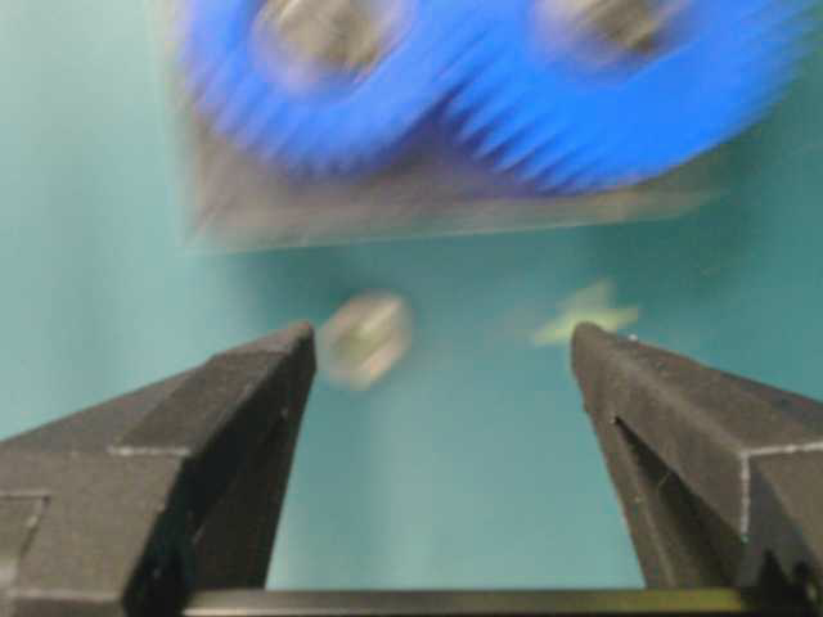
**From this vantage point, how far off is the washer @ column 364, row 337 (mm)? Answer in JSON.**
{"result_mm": 249}

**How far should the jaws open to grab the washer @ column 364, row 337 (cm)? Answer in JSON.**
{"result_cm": 3.1}

